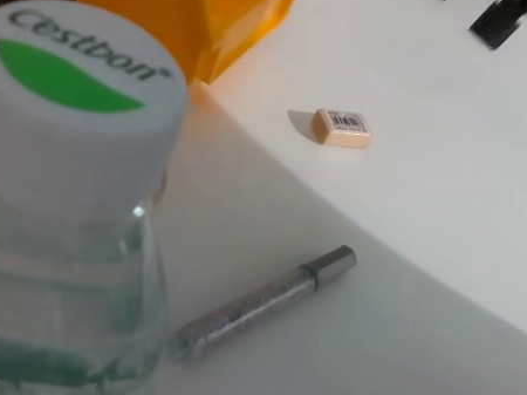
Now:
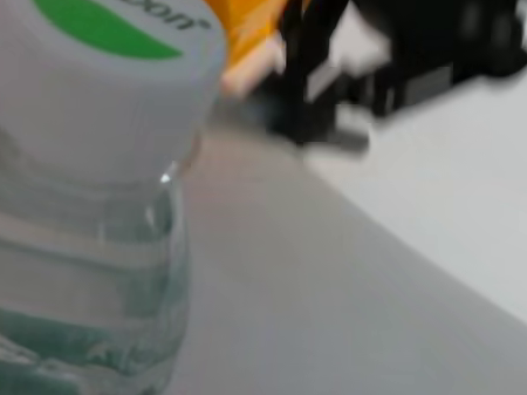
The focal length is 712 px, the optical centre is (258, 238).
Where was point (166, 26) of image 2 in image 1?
[129, 77]
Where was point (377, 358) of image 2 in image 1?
[363, 362]
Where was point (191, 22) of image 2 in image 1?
[152, 72]
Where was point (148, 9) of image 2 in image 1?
[110, 62]
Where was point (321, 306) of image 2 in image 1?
[307, 313]
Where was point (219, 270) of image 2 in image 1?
[206, 280]
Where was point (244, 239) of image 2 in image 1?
[230, 249]
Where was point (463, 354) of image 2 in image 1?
[448, 356]
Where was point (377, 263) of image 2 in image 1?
[363, 268]
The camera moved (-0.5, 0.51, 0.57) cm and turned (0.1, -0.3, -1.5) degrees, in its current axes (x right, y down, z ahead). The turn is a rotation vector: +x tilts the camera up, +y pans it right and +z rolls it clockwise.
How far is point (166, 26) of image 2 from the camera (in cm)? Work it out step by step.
Same point in image 1: (129, 77)
Lens distortion: small
Without the rotation = (129, 77) rotated by (-0.1, 0.3, 1.5) degrees = (137, 75)
Parallax in y = 75 − 26 = 49 px
Pixels from centre = 75 − 238 = -163 px
Depth = (focal length × move down − pixels from centre × move ahead) / parallax = (712 × 0.51 − (-163) × 0.57) / 49 = (363.12 − (-92.91)) / 49 = 456.03 / 49 = 9.3 cm
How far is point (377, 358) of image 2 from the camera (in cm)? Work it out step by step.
Same point in image 1: (363, 362)
Lens distortion: small
Without the rotation = (363, 362) rotated by (-0.1, 0.3, 1.5) degrees = (364, 366)
Parallax in x = 364 − 377 = -13 px
Pixels from centre = 364 − 258 = 106 px
Depth = (focal length × move right − pixels from centre × move ahead) / parallax = (712 × (-0.5) − 106 × 0.57) / (-13) = (-356 − 60.42) / (-13) = -416.42 / (-13) = 32.0 cm
